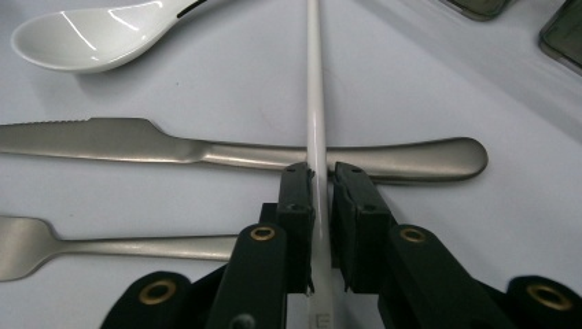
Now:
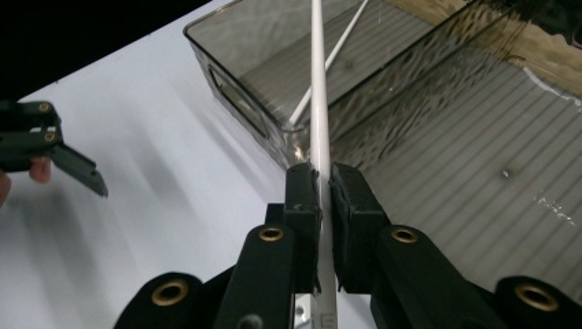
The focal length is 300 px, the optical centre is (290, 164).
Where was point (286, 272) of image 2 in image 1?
on the gripper
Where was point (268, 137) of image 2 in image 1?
out of view
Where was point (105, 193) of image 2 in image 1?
out of view
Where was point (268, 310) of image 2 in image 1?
on the gripper
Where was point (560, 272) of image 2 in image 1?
out of view
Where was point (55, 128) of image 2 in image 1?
out of view
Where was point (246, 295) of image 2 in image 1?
on the gripper
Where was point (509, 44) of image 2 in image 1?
out of view
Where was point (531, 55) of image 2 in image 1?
out of view
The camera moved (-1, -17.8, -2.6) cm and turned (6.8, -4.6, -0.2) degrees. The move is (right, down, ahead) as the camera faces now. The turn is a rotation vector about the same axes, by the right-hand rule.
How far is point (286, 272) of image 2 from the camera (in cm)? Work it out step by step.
Match in image 1: it moves with the camera, so can't triangulate
Estimated depth: about 5.6 cm
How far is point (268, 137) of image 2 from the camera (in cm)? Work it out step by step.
Match in image 1: out of view, so can't triangulate
Estimated depth: about 23.4 cm
